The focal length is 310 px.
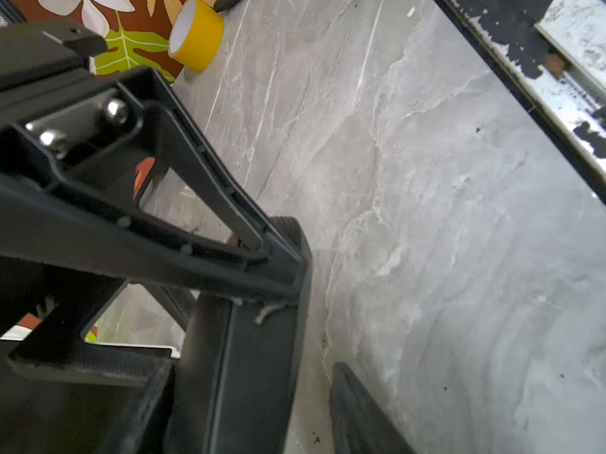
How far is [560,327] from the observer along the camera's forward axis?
0.161 metres

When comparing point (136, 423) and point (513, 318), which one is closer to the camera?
point (136, 423)

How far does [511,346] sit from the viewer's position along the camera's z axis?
0.171 metres

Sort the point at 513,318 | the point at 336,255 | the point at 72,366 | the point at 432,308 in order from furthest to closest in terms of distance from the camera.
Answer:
the point at 336,255, the point at 432,308, the point at 513,318, the point at 72,366

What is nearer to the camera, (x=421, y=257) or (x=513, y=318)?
(x=513, y=318)

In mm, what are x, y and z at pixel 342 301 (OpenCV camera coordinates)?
(26, 50, 232)

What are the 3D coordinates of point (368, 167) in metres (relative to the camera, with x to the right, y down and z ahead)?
(0.047, -0.042, 0.238)

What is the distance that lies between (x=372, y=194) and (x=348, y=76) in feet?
0.342

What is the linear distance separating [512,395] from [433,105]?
0.156m

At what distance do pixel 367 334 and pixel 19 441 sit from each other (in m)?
0.344

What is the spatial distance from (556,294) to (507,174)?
2.31 inches

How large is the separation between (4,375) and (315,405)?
1.105 feet

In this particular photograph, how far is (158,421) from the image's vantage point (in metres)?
0.068

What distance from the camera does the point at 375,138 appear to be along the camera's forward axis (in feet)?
0.784

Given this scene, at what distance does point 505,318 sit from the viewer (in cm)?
17.4

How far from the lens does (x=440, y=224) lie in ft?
0.656

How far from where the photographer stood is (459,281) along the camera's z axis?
0.620 feet

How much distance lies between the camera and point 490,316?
178 millimetres

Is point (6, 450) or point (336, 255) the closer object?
point (336, 255)

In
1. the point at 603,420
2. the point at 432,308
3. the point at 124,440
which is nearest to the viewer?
the point at 124,440

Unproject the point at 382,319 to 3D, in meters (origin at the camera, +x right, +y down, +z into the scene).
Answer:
(0.048, 0.055, 0.212)

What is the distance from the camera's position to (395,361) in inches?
7.98

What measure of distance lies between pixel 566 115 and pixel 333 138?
13.9 cm
